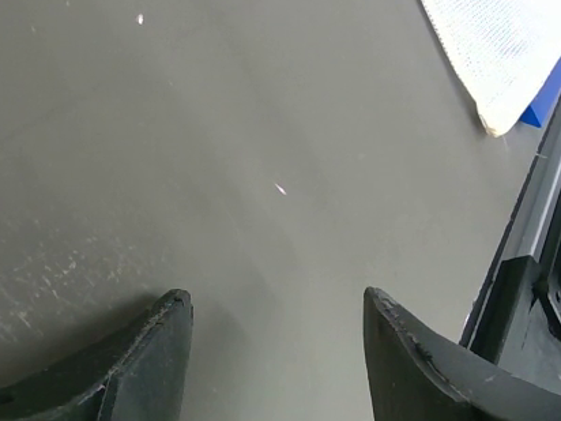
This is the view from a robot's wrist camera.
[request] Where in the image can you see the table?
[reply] <102, 111>
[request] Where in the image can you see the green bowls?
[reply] No green bowls in this image
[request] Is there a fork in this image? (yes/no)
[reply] No
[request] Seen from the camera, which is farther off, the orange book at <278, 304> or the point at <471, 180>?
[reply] No orange book visible
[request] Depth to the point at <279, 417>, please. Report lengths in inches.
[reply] 6.8 inches
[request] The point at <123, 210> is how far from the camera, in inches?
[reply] 5.8 inches
